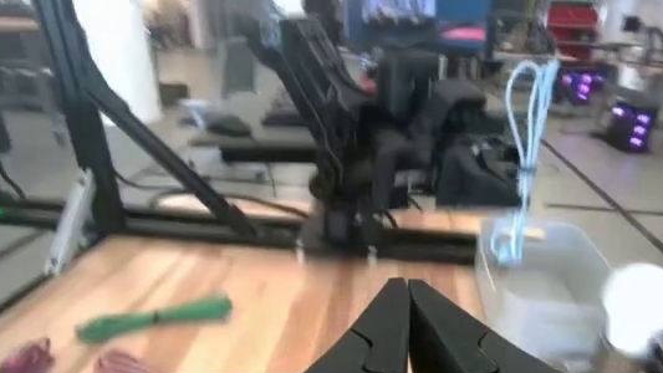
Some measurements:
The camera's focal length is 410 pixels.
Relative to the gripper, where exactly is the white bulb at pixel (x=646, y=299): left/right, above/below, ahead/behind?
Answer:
21.4 cm right / 11.4 cm down / 18.9 cm forward
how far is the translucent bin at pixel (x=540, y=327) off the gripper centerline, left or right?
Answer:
16.6 cm right
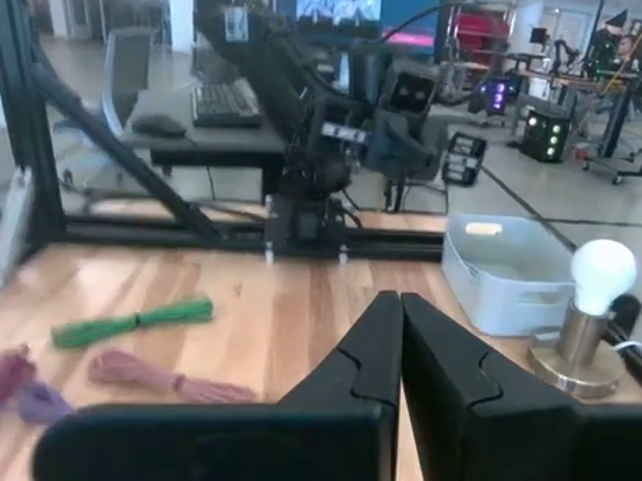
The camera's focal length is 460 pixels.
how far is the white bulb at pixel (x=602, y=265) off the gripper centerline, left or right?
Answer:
22.8 cm right
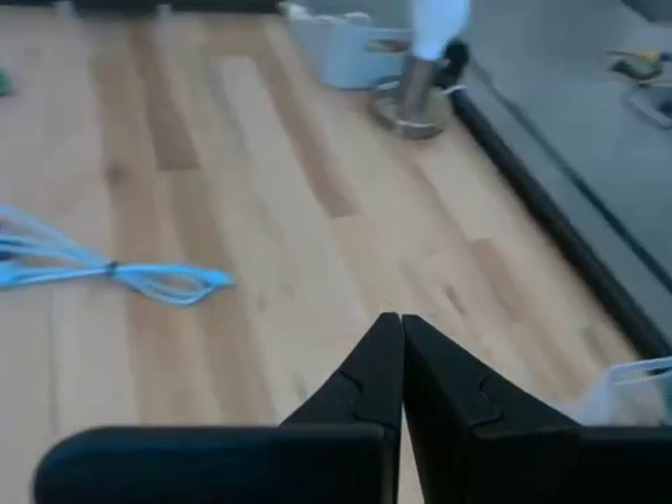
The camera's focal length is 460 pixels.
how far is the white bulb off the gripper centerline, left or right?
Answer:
6.5 cm right
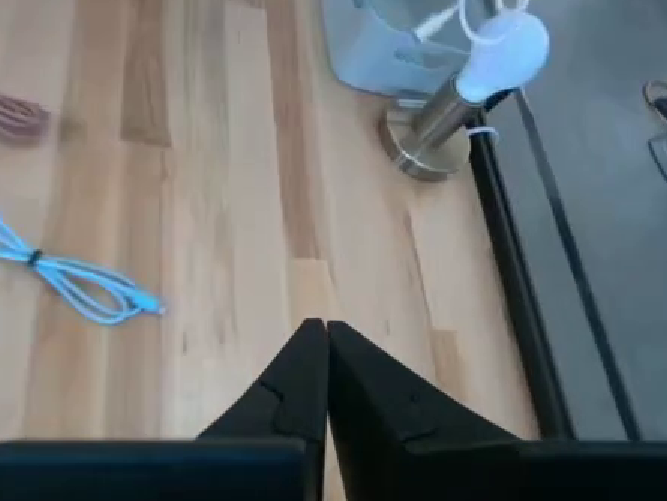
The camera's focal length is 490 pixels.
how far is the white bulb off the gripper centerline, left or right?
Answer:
16.9 cm right
